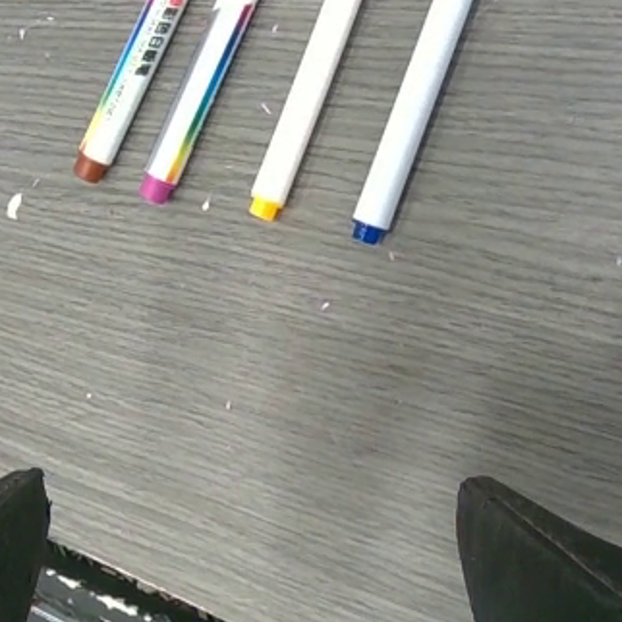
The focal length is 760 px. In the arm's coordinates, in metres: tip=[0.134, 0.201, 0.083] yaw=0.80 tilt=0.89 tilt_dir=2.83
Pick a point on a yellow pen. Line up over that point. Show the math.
Yellow pen: pixel (329, 41)
Where the gripper would land: (379, 438)
Gap right in the image ≈ -0.011 m
Gap up in the image ≈ 0.106 m
Image right, in the arm's axes = (cos(yaw), sin(yaw)) = (cos(0.80), sin(0.80)) = (0.697, 0.717)
Image up, in the arm's axes = (-sin(yaw), cos(yaw)) = (-0.717, 0.697)
Move = gap right · image right + gap up · image up = -0.011 · (0.697, 0.717) + 0.106 · (-0.717, 0.697) = (-0.084, 0.066) m
New position = tip + move = (0.134, 0.201) + (-0.084, 0.066) = (0.050, 0.267) m
Distance to move = √((-0.084)² + 0.066²) = 0.107 m
Lined up to begin with (within 0.02 m)? 0.107 ≥ 0.02, so no
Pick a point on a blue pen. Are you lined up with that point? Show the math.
Blue pen: pixel (406, 109)
Where the gripper would land: (379, 438)
Gap right in the image ≈ 0.010 m
Gap up in the image ≈ 0.086 m
Image right, in the arm's axes = (cos(yaw), sin(yaw)) = (cos(0.80), sin(0.80)) = (0.697, 0.717)
Image up, in the arm's axes = (-sin(yaw), cos(yaw)) = (-0.717, 0.697)
Move = gap right · image right + gap up · image up = 0.010 · (0.697, 0.717) + 0.086 · (-0.717, 0.697) = (-0.055, 0.067) m
New position = tip + move = (0.134, 0.201) + (-0.055, 0.067) = (0.079, 0.268) m
Distance to move = √((-0.055)² + 0.067²) = 0.087 m
Lined up (within 0.02 m)? 0.087 ≥ 0.02, so no
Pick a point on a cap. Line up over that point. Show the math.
Cap: pixel (87, 169)
Where the gripper would land: (379, 438)
Gap right in the image ≈ -0.094 m
Gap up in the image ≈ 0.081 m
Image right, in the arm's axes = (cos(yaw), sin(yaw)) = (cos(0.80), sin(0.80)) = (0.697, 0.717)
Image up, in the arm's axes = (-sin(yaw), cos(yaw)) = (-0.717, 0.697)
Move = gap right · image right + gap up · image up = -0.094 · (0.697, 0.717) + 0.081 · (-0.717, 0.697) = (-0.124, -0.011) m
New position = tip + move = (0.134, 0.201) + (-0.124, -0.011) = (0.010, 0.190) m
Distance to move = √((-0.124)² + (-0.011)²) = 0.124 m
Lined up to begin with (within 0.02 m)? 0.124 ≥ 0.02, so no
